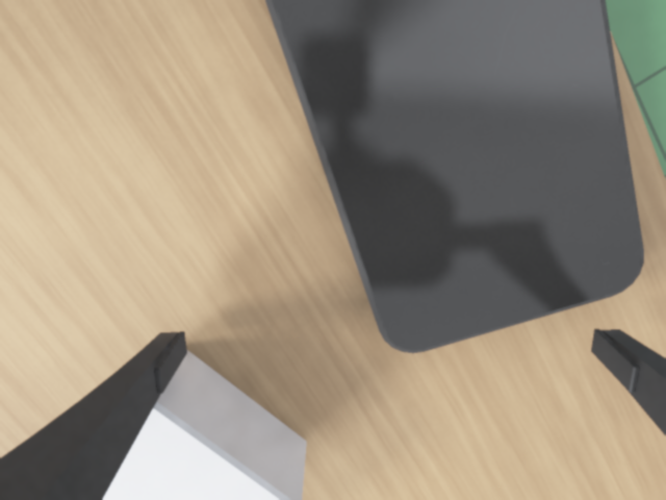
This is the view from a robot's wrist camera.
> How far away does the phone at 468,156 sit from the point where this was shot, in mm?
123mm
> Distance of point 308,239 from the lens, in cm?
13.9cm
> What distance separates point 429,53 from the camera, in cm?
11.6cm
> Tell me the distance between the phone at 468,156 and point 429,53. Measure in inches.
1.0in
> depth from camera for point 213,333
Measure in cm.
14.8cm
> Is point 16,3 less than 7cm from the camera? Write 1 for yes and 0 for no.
0
